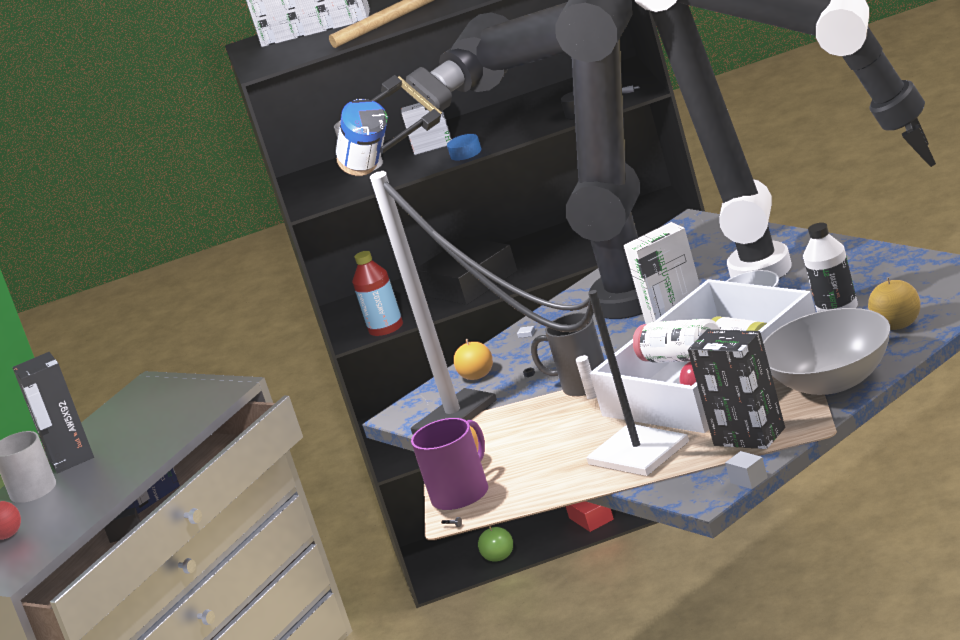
the mug near x=451, y=462 depth value: 3.99 m
depth order pixel x=603, y=319 vs pixel x=304, y=410 - farther: pixel x=304, y=410
range to the jar near x=361, y=136: 4.42 m
pixel x=852, y=385 or pixel x=825, y=188 farther away: pixel x=825, y=188
